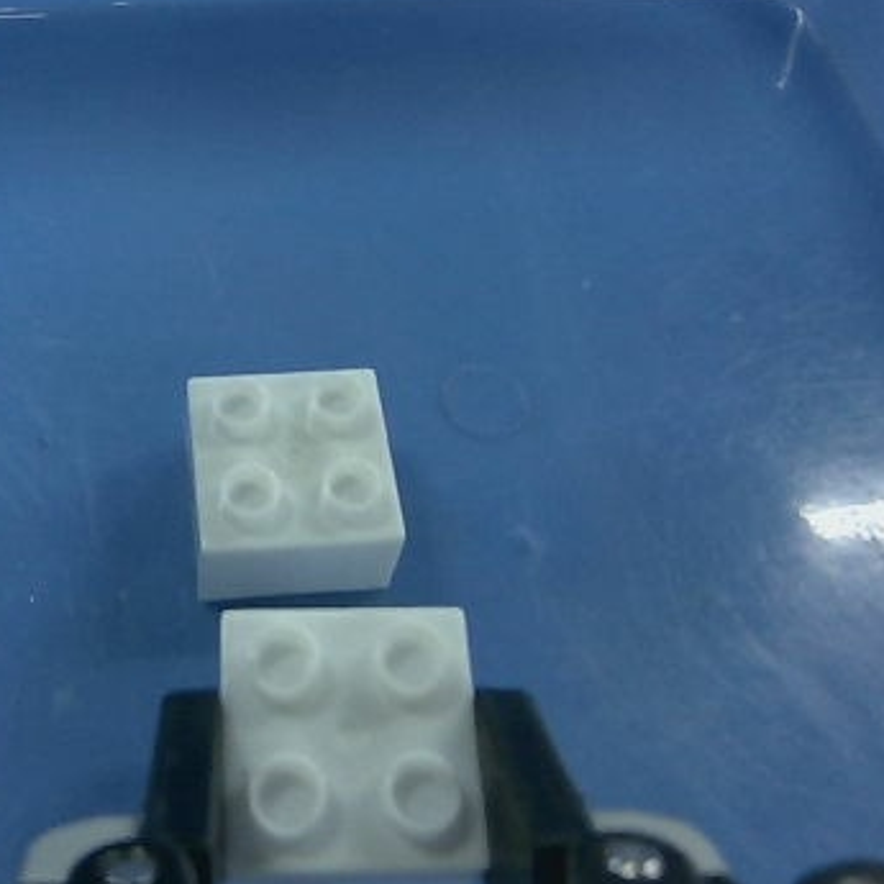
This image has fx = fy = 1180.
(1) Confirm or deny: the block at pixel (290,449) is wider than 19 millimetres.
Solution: yes
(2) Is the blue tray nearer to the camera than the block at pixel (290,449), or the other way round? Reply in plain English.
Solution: The block, I think.
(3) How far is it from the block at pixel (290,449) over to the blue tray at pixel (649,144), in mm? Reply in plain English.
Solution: It's about 126 millimetres.
